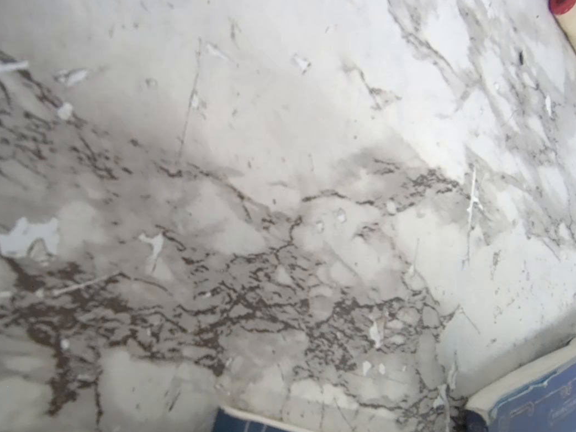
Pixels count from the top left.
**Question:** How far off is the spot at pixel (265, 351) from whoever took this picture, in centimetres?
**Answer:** Approx. 11.1 cm.

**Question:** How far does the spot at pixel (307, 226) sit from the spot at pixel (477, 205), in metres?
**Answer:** Approx. 0.112 m.

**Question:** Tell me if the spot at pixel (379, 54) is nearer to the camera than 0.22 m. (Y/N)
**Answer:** Y.

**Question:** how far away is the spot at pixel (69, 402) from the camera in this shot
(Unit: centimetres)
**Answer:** Approx. 7.3 cm.

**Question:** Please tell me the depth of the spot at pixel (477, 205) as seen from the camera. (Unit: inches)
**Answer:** Approx. 7.9 in.

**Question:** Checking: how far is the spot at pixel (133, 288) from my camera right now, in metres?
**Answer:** Approx. 0.086 m.

